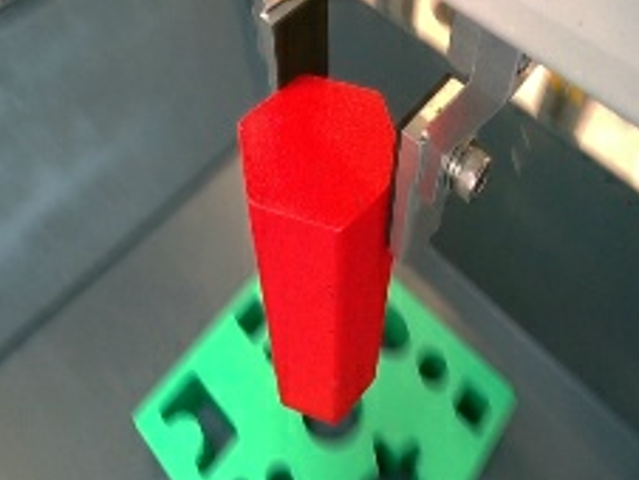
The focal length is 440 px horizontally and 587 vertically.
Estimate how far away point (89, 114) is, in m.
0.462
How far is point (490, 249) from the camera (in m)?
0.429
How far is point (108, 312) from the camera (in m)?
0.464
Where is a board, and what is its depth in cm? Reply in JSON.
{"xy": [326, 467], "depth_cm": 34.4}
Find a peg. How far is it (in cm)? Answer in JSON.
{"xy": [318, 247], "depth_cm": 11.6}
